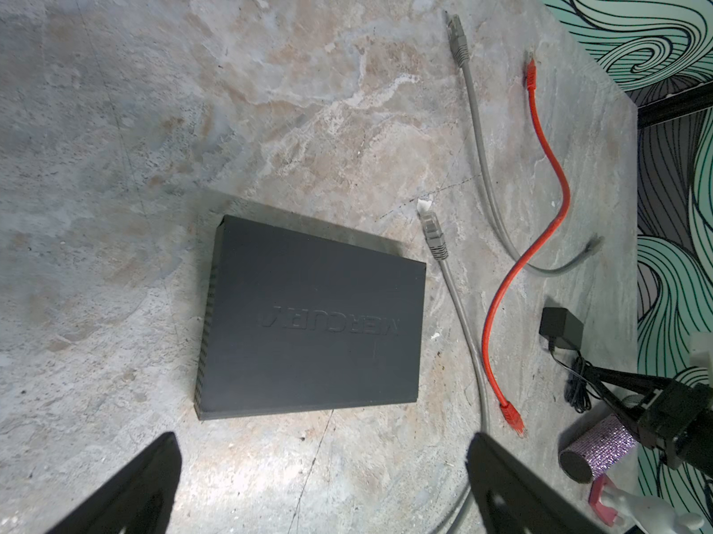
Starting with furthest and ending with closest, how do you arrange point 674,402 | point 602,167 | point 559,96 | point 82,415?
point 602,167 → point 559,96 → point 674,402 → point 82,415

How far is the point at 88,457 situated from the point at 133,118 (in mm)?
168

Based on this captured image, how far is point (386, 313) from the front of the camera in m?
0.221

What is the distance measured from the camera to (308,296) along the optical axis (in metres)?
0.183

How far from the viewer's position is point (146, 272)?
15.3 centimetres

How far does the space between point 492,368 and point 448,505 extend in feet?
0.432

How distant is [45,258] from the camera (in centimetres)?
12.8

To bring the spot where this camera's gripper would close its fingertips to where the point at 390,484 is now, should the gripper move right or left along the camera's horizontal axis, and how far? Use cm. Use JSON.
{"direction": "right", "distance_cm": 3.8}

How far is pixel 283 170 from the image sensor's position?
205 millimetres

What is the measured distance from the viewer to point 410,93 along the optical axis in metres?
0.282

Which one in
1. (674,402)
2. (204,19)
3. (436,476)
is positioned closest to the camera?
(204,19)

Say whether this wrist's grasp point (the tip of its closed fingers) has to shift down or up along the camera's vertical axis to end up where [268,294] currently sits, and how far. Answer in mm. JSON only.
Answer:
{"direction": "up", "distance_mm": 38}

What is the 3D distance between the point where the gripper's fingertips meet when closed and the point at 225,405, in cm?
8.5

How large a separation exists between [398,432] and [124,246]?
0.238 m

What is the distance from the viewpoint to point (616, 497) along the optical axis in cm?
44.2

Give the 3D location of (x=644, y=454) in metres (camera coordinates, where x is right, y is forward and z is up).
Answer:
(0.525, 0.611, -0.323)

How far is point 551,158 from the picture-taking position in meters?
0.378

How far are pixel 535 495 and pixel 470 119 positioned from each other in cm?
33.7

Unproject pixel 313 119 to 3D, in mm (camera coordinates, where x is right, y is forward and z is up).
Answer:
(-33, 221, 101)

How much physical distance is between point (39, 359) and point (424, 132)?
312 mm

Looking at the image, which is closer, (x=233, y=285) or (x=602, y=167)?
(x=233, y=285)

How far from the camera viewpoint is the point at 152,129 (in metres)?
0.158

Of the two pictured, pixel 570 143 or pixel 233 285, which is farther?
pixel 570 143

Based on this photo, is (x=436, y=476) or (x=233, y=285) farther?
(x=436, y=476)

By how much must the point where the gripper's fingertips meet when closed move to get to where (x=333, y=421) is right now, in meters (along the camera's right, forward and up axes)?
(-0.006, 0.128, -0.054)

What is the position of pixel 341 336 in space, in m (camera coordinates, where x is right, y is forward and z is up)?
(-0.011, 0.197, -0.043)

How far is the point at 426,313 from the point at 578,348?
259 millimetres
